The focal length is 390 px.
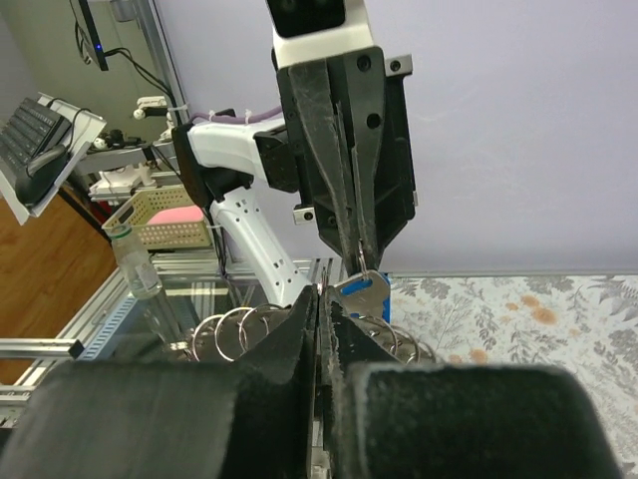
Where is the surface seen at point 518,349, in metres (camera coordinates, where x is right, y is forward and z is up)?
(0.325, 0.641, -0.175)

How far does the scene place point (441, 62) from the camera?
65.0cm

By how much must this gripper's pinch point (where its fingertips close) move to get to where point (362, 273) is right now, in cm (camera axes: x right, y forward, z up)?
(1.8, 2.5, 0.5)

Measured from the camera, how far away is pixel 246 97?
28.37 inches

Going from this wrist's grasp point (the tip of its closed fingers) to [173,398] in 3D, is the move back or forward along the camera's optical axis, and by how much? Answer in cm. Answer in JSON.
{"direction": "back", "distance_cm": 11.7}

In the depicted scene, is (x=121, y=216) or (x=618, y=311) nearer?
(x=618, y=311)

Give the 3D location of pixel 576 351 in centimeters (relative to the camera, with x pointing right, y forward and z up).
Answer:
(41.1, 62.4, -17.4)

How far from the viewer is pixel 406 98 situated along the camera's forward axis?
68.9cm

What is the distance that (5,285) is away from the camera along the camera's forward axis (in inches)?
68.50

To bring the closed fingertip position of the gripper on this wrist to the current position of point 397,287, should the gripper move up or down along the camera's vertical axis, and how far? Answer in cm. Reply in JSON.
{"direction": "down", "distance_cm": 7.1}

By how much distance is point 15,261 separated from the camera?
5.949 ft

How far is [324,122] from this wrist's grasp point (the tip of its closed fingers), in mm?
100

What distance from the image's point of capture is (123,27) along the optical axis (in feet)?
2.247

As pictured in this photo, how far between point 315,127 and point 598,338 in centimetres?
67.0

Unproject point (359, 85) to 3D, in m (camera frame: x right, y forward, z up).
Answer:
(0.019, 0.203, 0.083)

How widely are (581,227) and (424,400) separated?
0.914 metres

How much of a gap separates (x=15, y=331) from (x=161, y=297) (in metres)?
1.366

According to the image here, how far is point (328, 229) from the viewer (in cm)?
23.6

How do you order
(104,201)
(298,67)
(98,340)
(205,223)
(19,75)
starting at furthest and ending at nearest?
1. (19,75)
2. (104,201)
3. (205,223)
4. (98,340)
5. (298,67)

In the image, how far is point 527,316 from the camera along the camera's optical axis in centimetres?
69.8

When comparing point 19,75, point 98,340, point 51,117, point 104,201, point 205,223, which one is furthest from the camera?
point 19,75

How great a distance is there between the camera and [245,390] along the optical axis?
0.033m

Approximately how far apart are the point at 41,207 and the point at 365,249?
58.1 cm

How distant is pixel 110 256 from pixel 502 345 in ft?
7.851

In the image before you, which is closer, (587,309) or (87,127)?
(87,127)

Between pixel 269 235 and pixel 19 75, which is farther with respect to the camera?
pixel 19 75

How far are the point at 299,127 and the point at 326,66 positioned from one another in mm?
36
